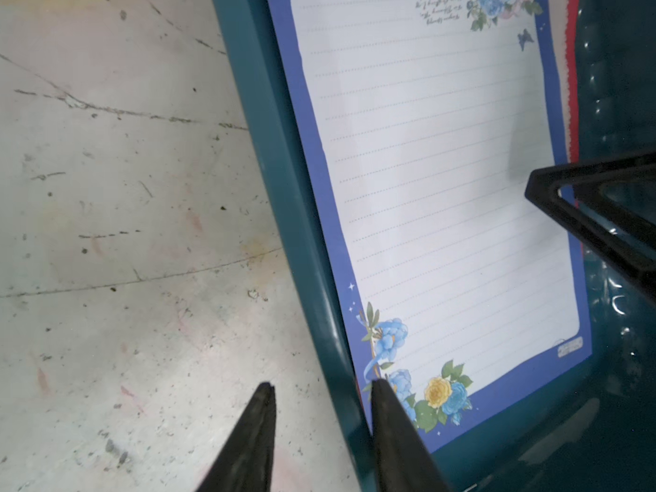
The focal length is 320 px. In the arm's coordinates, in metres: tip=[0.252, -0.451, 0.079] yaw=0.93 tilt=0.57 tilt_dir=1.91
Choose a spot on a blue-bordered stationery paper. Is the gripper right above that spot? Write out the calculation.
Blue-bordered stationery paper: pixel (412, 33)
Going straight down, the gripper lands at: (280, 332)
Gap right in the image ≈ 0.064 m
Gap up in the image ≈ 0.138 m
Image right, in the arm's axes = (cos(yaw), sin(yaw)) = (cos(0.93), sin(0.93)) = (0.598, 0.802)
Image up, in the arm's axes = (-sin(yaw), cos(yaw)) = (-0.802, 0.598)
Move = gap right × image right + gap up × image up = 0.064 × (0.598, 0.802) + 0.138 × (-0.802, 0.598) = (-0.072, 0.134) m
Target = tip + move = (0.252, -0.451) + (-0.072, 0.134) = (0.180, -0.317) m
Distance to move = √((-0.072)² + 0.134²) = 0.152 m
Lined up (within 0.02 m)? 0.152 ≥ 0.02, so no
